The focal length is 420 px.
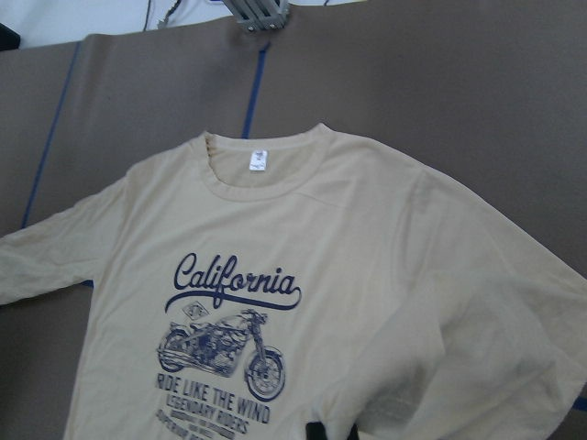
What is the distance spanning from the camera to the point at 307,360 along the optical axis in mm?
432

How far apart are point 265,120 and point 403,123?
174mm

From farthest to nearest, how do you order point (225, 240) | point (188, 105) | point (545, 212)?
point (188, 105)
point (225, 240)
point (545, 212)

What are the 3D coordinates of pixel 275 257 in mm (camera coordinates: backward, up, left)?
(-479, -43, 22)

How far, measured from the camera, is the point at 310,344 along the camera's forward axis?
43.5cm

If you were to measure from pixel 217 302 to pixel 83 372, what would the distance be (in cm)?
22.4

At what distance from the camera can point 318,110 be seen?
50.5 centimetres

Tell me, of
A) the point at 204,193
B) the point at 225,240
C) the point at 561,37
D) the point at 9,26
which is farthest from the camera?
the point at 9,26

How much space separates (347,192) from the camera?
462mm

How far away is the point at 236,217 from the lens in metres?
0.52

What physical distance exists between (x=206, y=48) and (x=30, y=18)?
2.339ft

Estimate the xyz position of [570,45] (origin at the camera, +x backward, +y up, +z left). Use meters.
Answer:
(-0.404, 0.166, -0.264)

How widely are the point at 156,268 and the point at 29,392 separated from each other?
0.27m

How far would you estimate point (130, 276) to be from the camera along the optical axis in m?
0.56

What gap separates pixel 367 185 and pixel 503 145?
5.34 inches

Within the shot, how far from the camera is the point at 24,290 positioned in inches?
25.12

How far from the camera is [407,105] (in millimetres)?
459

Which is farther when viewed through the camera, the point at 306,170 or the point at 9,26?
the point at 9,26

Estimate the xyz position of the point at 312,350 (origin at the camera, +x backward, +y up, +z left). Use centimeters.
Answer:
(-43.3, -13.5, -1.8)

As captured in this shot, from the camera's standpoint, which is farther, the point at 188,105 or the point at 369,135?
the point at 188,105

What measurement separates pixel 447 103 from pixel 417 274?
182 mm

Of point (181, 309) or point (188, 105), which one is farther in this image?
point (188, 105)

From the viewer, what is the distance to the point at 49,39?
3.200ft
